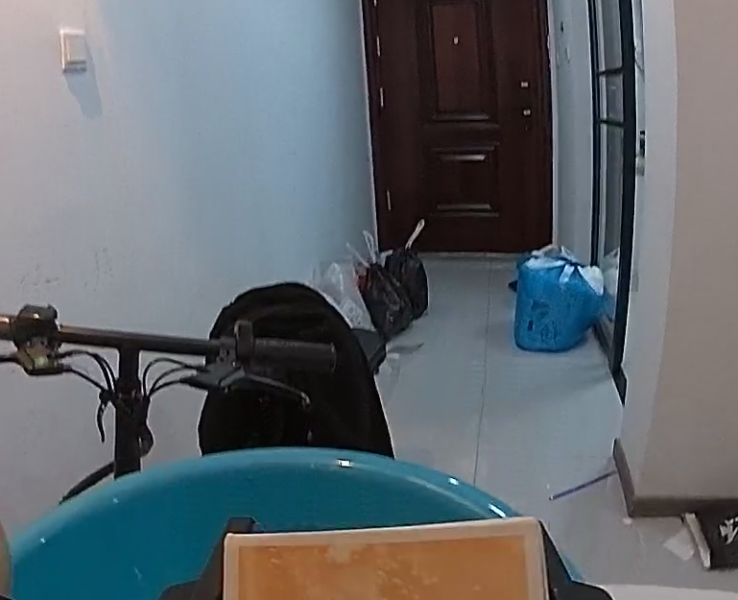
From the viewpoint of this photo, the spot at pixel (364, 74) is 3601 mm away.
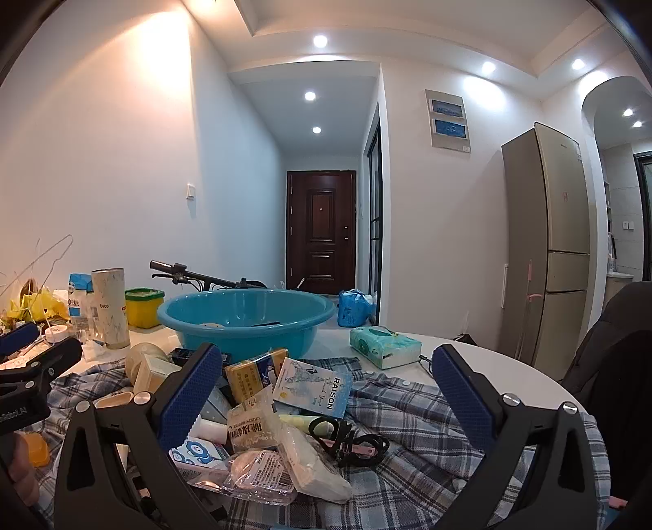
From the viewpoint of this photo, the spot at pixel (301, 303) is 560 mm away.
